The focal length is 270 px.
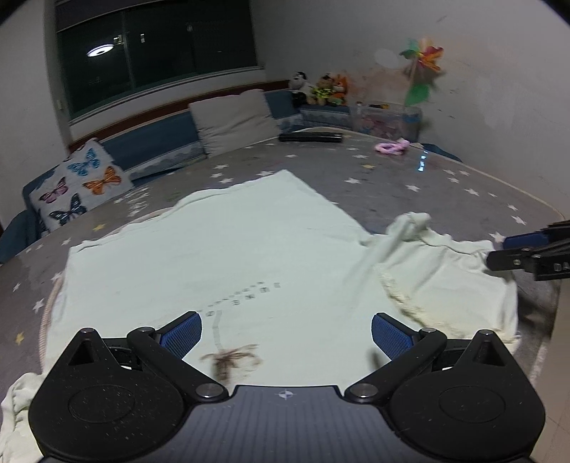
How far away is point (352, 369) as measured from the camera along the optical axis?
0.16 metres

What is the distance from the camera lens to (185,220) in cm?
34.9

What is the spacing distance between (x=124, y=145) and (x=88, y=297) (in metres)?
1.67

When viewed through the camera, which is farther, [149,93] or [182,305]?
[149,93]

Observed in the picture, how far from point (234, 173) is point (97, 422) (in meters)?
0.48

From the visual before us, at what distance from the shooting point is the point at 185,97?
210.9 centimetres

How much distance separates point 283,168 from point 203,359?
37.3 cm

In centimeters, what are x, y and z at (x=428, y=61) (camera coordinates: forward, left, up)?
(105.3, -80.7, 107.1)

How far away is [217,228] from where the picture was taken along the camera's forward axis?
1.051 feet

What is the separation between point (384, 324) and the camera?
12.2 centimetres

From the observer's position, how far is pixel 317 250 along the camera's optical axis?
0.26 metres

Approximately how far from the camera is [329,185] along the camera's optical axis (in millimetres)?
391

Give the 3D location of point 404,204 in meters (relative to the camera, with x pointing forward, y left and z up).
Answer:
(0.325, -0.157, 0.059)

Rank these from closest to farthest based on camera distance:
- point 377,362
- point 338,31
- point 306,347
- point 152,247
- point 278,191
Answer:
point 377,362
point 306,347
point 152,247
point 278,191
point 338,31

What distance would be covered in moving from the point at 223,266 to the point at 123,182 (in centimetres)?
149.7

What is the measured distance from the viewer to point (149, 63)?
6.014ft

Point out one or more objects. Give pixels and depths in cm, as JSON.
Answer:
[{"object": "pale green T-shirt", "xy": [221, 256], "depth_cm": 27.5}]

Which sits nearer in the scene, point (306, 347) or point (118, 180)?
point (306, 347)
